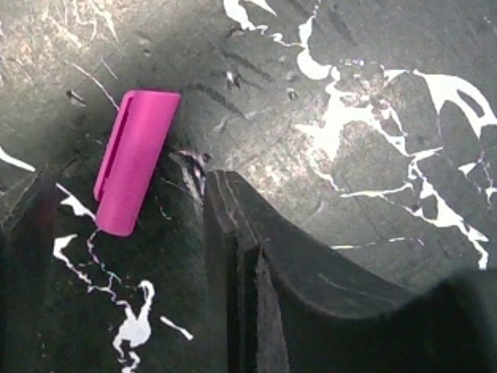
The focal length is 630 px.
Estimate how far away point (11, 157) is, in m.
0.177
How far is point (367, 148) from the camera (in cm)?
18.2
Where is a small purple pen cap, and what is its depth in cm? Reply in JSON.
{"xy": [146, 115], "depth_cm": 16.7}
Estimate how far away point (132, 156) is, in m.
0.169
